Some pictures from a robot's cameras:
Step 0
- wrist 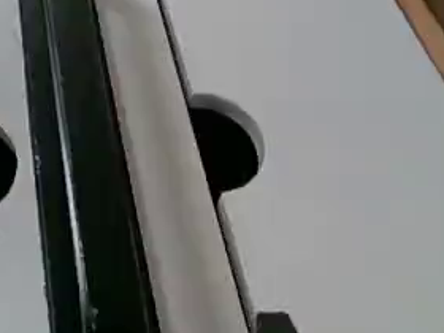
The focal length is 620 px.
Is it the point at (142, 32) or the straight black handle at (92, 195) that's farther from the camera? The point at (142, 32)
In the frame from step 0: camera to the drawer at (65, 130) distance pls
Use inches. 6.4 inches
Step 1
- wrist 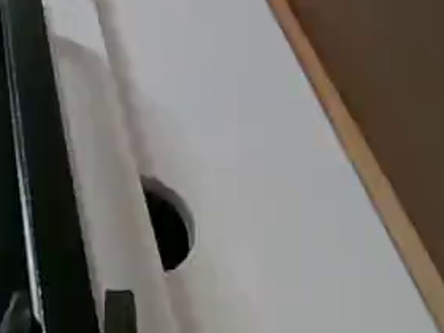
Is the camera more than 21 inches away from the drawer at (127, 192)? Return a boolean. False
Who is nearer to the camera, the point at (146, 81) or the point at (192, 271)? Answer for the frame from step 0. The point at (192, 271)
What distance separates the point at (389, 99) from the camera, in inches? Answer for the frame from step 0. 9.4 inches
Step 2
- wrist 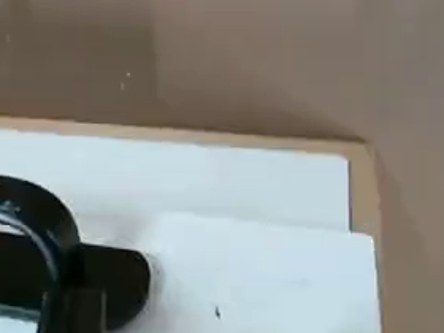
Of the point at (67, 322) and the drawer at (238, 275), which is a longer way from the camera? The drawer at (238, 275)
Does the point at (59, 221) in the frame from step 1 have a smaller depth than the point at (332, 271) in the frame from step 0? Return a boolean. True
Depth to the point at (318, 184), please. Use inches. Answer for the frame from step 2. 11.5 inches
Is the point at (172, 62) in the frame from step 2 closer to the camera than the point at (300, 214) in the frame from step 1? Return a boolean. False
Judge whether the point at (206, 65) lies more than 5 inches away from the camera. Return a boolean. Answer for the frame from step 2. True
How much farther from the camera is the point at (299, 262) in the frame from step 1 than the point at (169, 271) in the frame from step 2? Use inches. 1.4 inches
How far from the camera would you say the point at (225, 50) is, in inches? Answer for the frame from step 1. 11.5 inches
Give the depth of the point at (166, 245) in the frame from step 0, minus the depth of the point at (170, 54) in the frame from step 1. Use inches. -3.7 inches
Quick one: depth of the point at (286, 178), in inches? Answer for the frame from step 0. 8.2 inches
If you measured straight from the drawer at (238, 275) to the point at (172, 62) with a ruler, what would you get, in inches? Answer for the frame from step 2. 5.4 inches
